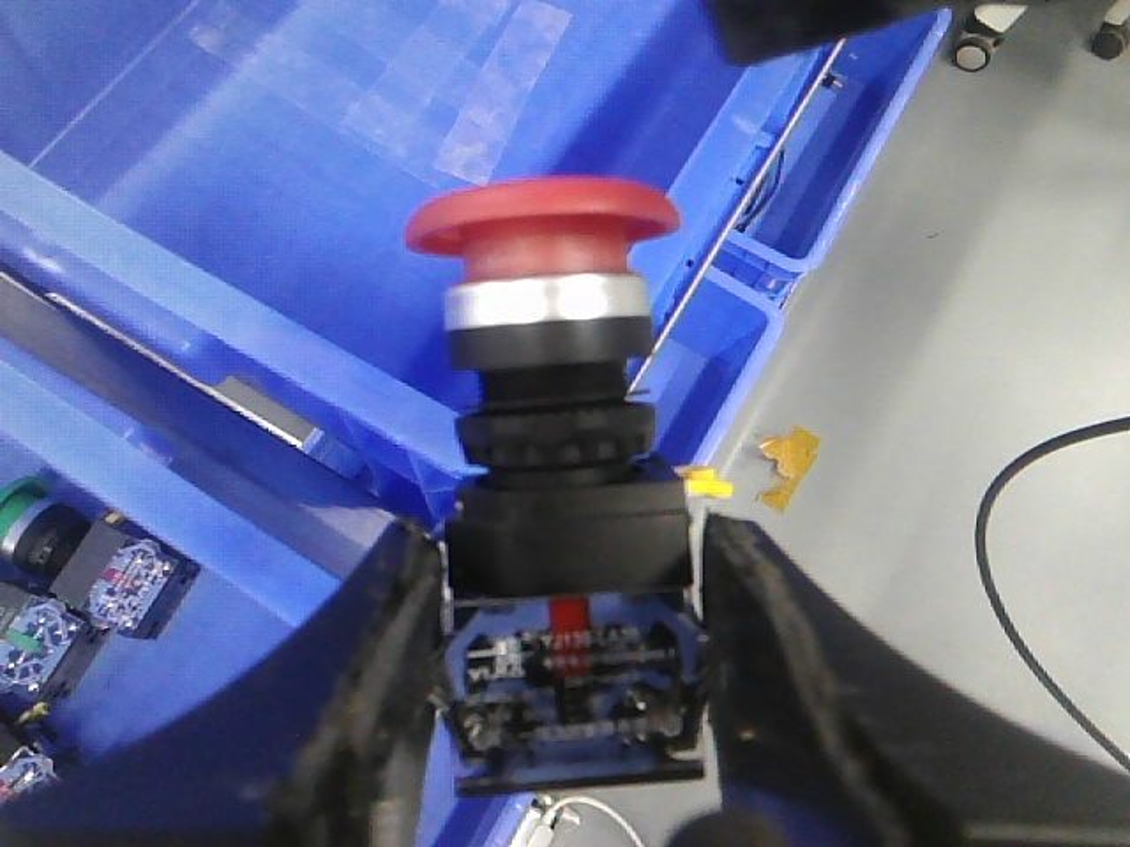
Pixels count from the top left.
What's the distance between the blue crate at (218, 163) and the glossy red round-capped button at (551, 224)? Give it in inches. Answer in a sentence.
The estimated distance from the glossy red round-capped button at (551, 224) to the blue crate at (218, 163) is 15.2 inches.
Tell me if the glossy red round-capped button would slide into a 1 inch opening without touching the sides. (Y/N)
Y
From the image, estimate how long the glossy red round-capped button really is. Give it in inches. Answer in a sentence.
The length of the glossy red round-capped button is about 1.5 inches.
For my depth test, please say which of the blue crate at (218, 163) and the glossy red round-capped button is the farther object. Answer in a sentence.
Between the blue crate at (218, 163) and the glossy red round-capped button, the more distant from the lens is the blue crate.
